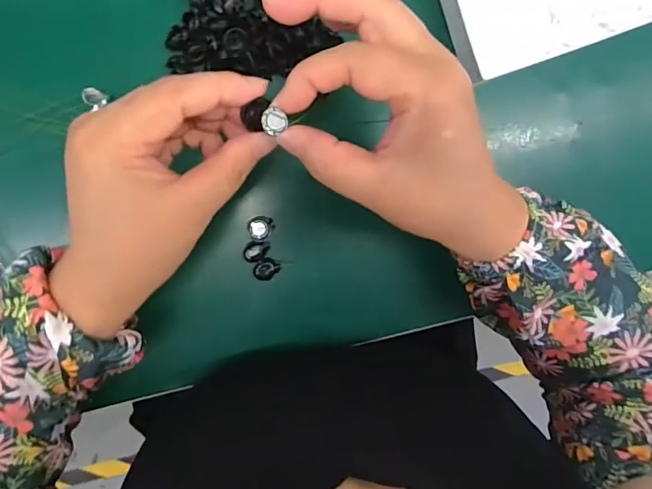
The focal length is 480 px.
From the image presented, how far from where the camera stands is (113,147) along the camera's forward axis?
0.186 m

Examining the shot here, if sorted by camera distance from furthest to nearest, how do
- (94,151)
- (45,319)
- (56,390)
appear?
(56,390) → (45,319) → (94,151)

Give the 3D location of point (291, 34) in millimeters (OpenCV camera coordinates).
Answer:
(-22, -132, 299)

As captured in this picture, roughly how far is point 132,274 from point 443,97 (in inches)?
6.08

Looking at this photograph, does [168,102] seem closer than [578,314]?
Yes

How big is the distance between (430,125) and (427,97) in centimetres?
1.1

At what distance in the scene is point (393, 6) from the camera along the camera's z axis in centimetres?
19.7

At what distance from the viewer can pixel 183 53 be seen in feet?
0.970

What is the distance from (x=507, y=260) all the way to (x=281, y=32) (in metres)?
0.191

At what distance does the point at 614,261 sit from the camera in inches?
11.25

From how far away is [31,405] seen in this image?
0.767ft

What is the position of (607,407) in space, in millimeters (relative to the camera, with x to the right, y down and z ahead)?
(159, 93, 280)

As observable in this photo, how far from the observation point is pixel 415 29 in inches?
7.92

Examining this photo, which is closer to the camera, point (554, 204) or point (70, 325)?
point (70, 325)

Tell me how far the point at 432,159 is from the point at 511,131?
0.169m

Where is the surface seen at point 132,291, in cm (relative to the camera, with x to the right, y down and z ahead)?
(-9.2, 2.2, 22.2)

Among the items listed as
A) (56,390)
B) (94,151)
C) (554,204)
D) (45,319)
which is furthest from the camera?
(554,204)

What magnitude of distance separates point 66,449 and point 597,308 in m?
0.315

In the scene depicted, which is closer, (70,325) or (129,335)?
(70,325)

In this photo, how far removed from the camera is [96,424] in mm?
504

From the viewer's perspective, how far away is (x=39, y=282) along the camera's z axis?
219 mm

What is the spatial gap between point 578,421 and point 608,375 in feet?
0.107

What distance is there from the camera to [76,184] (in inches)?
7.63
